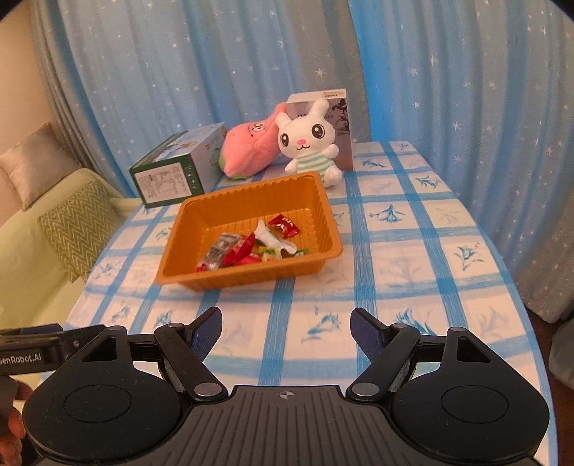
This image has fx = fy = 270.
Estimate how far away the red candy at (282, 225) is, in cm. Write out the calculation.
Actual size ≈ 4.8 cm
Opposite edges: (274, 218), (294, 235)
Apparent size = √((294 - 274)² + (235 - 218)²) = 26 px
Distance from the camera = focal length × actual size / apparent size = 270 × 4.8 / 26 = 49.8 cm
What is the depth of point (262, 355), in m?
0.316
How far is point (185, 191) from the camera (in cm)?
62.3
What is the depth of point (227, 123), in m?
0.882
